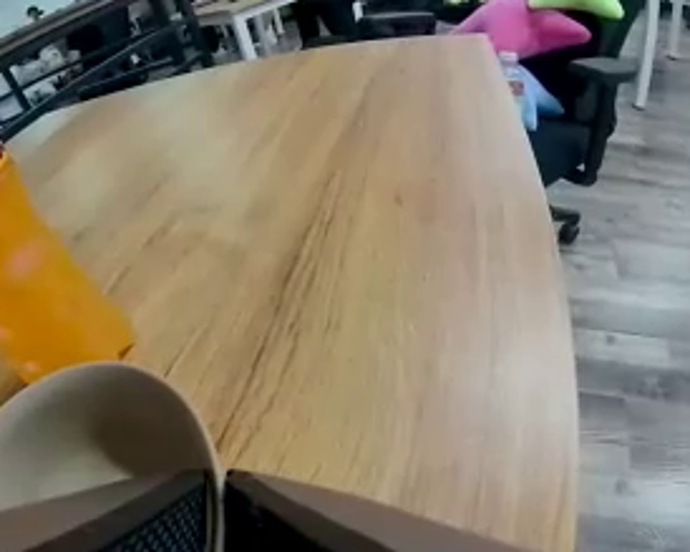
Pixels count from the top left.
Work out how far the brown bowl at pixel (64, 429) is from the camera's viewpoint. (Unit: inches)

4.1 inches

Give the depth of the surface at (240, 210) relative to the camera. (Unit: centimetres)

27.3 centimetres

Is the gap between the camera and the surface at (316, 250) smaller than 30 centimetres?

yes

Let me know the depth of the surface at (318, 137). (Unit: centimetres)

34.3 centimetres

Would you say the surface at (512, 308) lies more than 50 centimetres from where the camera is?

no

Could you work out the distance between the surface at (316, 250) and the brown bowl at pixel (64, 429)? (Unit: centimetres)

16.6 centimetres

